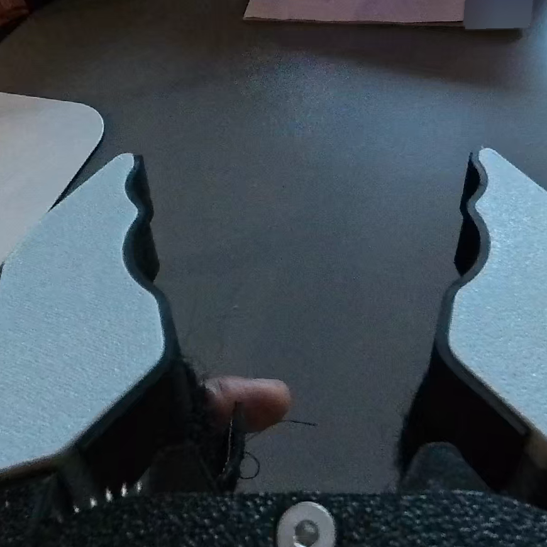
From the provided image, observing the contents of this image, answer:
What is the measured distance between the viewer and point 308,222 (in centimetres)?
24.0

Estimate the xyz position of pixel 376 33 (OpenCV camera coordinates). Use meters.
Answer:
(0.071, -0.166, 0.317)

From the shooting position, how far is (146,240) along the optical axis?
10.4cm

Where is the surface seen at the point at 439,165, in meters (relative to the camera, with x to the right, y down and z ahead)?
(0.086, -0.058, 0.249)

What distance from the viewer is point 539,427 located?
6.5cm

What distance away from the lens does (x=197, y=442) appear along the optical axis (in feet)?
0.62

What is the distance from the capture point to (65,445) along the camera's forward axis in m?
0.07

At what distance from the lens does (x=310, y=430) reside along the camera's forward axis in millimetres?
192

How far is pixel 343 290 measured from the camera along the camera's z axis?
0.22 m

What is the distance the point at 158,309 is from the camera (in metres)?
0.08

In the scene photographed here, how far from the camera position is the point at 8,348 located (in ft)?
0.26
